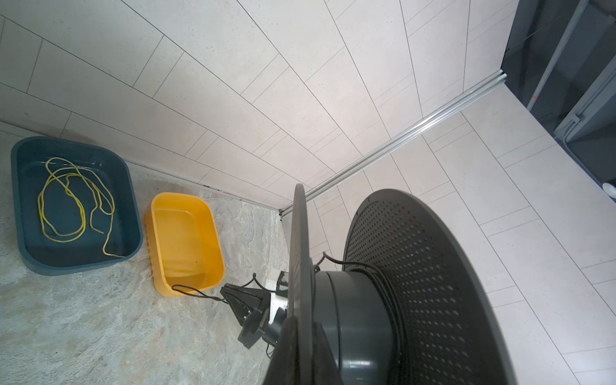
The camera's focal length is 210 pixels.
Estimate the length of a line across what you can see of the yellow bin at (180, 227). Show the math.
Physical size ≈ 16.9 cm
Edges: (149, 248), (217, 234)
Apparent size = √((217 - 149)² + (248 - 234)²) = 69 px
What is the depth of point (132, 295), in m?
0.454
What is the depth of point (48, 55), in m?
0.366
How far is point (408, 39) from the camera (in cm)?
51.9
